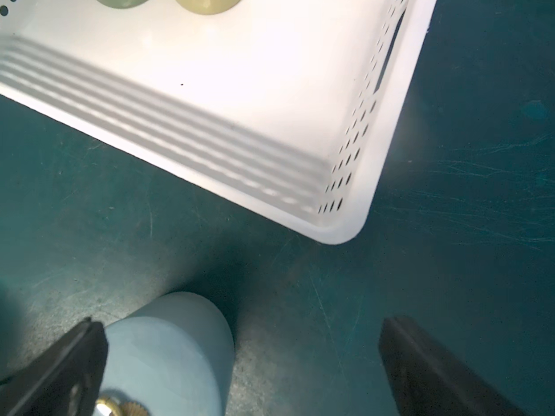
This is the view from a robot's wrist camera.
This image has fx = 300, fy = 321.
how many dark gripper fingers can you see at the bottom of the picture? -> two of them
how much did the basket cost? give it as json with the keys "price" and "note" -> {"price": null, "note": "can't tell the price from a photo"}
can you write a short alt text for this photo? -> a robot gripper's view of a white plastic basket and a pale blue rounded object on a scratched dark teal surface.
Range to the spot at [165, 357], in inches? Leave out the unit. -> 5.7
